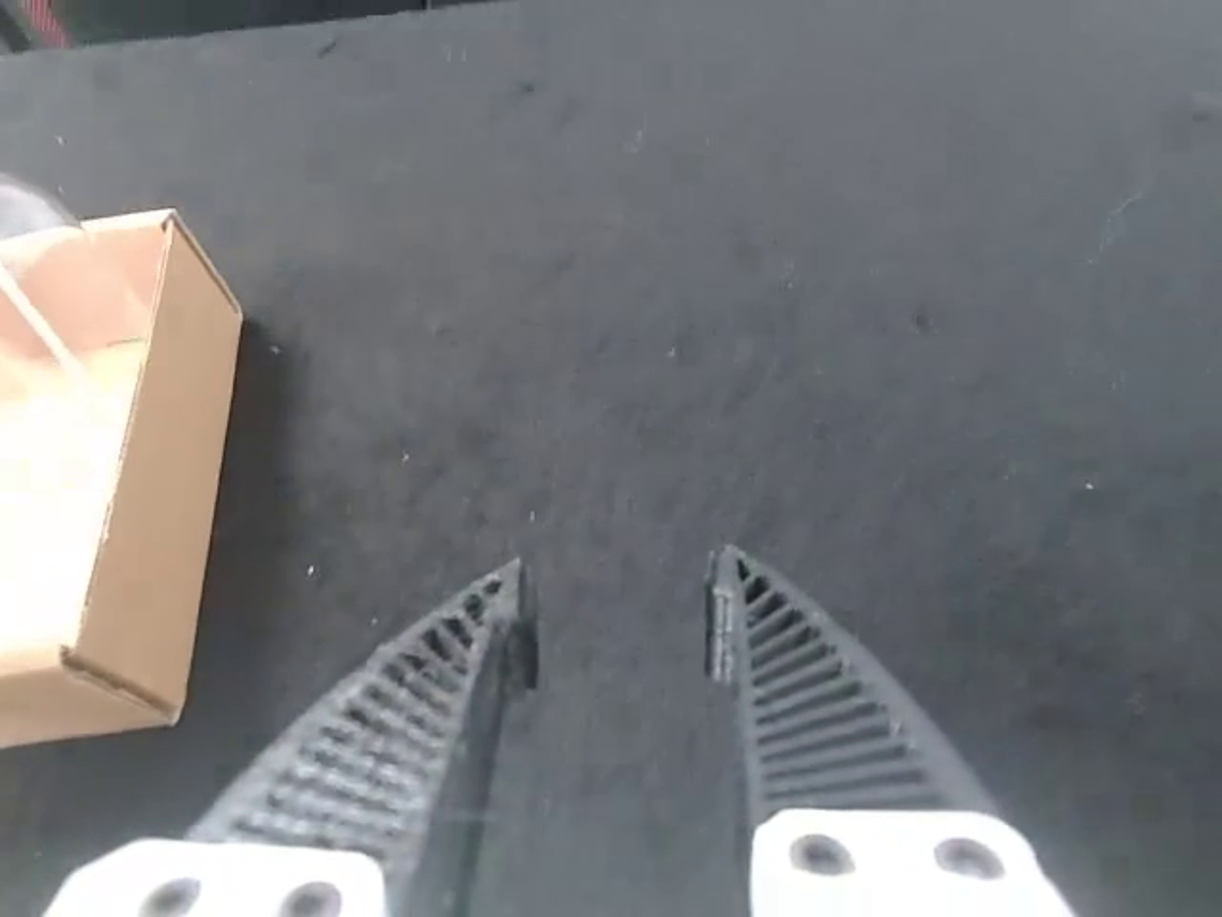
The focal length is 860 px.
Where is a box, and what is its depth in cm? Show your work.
Location: (163, 421)
Endpoints: (121, 216), (121, 730)
Apparent size = 730 − 216 = 514 px
Physical size ≈ 14.5 cm
Distance = focal length × physical size ÷ apparent size = 860 × 14.5 ÷ 514 = 24.3 cm
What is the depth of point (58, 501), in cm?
27.0
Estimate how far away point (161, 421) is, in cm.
24.6
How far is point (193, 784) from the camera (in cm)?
22.8
